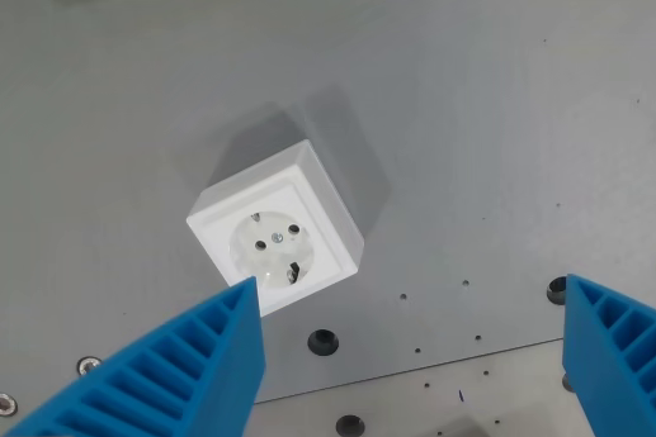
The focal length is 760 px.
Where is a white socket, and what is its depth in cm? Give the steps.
Pixel: (274, 223)
Edge pixels: (245, 169), (307, 294)
Size in pixels = sqrt((307 - 245)**2 + (294 - 169)**2) = 140 px
True size ~ 7.2 cm
Distance from the camera = focal length * true size / size in pixels = 760 * 7.2 / 140 = 39.1 cm
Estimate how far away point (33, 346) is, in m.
0.445
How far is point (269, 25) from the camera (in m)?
0.370
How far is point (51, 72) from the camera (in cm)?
37.8
